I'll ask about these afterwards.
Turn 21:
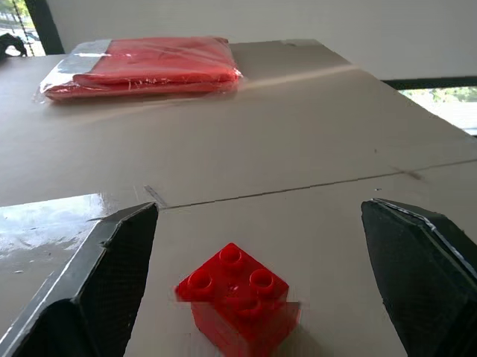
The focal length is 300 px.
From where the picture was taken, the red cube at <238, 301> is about 11.1 centimetres away.
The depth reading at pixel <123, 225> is 7.5 centimetres.
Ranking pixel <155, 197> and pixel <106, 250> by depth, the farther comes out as pixel <155, 197>.
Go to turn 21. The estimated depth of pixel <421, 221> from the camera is 7.2 centimetres.
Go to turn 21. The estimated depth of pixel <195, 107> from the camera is 34.0 centimetres.
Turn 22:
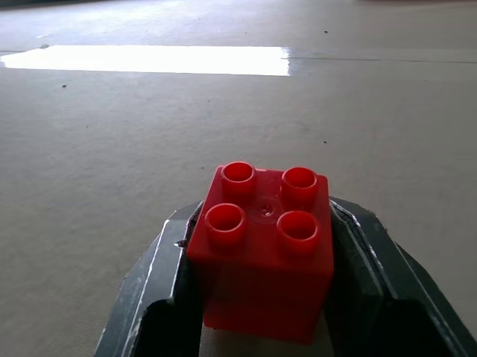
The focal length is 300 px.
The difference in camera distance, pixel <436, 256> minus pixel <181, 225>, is 2.1 centimetres.
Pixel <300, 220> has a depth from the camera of 6.6 centimetres.
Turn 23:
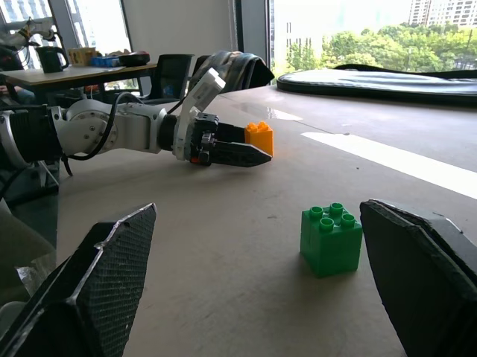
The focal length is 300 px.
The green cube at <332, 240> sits 19.2 centimetres from the camera.
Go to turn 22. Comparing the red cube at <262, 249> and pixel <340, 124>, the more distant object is pixel <340, 124>.
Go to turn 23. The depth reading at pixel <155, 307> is 19.1 centimetres.
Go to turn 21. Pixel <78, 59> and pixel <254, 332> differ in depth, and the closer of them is pixel <254, 332>.
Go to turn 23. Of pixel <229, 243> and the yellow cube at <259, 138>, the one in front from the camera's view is pixel <229, 243>.
